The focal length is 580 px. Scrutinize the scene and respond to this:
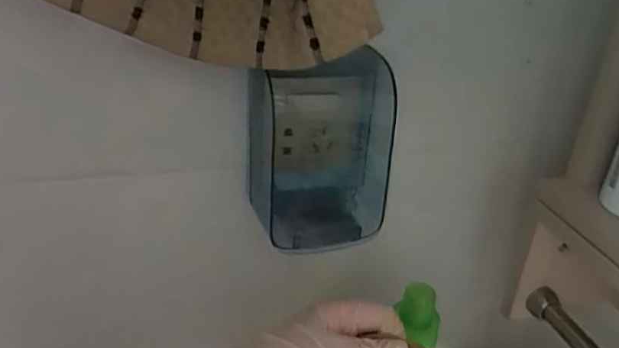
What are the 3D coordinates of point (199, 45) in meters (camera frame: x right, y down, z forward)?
(-0.071, -0.084, 0.385)

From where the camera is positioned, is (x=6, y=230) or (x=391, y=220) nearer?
(x=6, y=230)

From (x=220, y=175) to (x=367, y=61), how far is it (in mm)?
154

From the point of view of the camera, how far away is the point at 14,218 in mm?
468

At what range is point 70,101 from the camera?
0.410 m

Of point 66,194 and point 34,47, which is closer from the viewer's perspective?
point 34,47

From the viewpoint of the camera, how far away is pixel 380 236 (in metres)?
0.667

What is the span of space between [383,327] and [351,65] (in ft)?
0.656

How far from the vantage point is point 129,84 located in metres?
0.399

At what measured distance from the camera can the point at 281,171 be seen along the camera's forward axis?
0.504m

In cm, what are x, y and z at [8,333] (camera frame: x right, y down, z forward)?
(-24.8, 13.2, 50.1)

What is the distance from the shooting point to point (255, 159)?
1.609ft

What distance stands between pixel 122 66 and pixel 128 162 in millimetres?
101

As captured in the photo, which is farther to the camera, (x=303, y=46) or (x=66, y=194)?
(x=66, y=194)

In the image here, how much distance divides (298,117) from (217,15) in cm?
11.1

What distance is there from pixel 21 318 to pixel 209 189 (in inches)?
7.45

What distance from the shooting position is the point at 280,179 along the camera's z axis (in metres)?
0.510

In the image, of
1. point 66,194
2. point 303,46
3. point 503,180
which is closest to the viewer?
point 303,46

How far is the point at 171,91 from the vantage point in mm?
410

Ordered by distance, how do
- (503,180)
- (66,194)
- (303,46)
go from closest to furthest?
(303,46) → (66,194) → (503,180)

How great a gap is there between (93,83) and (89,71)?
0.040ft

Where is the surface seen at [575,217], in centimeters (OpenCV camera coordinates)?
(21.9, 3.6, 46.4)

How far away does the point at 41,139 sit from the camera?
1.419ft
